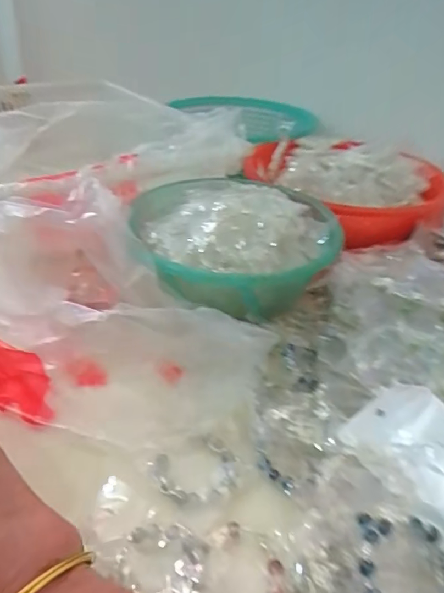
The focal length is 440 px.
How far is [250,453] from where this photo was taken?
34.7cm

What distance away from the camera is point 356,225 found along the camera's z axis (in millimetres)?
548

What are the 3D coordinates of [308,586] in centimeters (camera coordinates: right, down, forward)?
(5.3, 17.7, 26.6)

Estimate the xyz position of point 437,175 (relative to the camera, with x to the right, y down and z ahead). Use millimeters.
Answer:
(310, -173, 625)

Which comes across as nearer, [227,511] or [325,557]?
[325,557]

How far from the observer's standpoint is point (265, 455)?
34.2 cm

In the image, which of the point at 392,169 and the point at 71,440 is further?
the point at 392,169

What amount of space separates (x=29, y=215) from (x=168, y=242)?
0.445 ft

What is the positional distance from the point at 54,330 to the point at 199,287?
13.0cm

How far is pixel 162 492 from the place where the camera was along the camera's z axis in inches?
12.48

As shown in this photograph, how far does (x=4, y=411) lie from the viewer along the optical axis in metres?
0.369

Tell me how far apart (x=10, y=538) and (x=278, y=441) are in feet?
0.632

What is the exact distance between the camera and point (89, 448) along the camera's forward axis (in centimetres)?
34.6

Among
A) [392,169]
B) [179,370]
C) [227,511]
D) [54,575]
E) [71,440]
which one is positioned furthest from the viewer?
[392,169]

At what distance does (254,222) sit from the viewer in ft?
1.389

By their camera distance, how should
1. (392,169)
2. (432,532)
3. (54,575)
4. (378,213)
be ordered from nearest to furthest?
(54,575) < (432,532) < (378,213) < (392,169)

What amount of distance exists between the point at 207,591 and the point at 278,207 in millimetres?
337

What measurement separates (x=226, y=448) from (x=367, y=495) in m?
0.111

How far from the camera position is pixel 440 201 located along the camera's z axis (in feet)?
1.853

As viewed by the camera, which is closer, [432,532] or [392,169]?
[432,532]

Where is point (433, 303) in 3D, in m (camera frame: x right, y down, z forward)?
(0.211, 0.007, 0.433)

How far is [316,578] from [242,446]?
10.5 cm

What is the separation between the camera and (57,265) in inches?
21.32
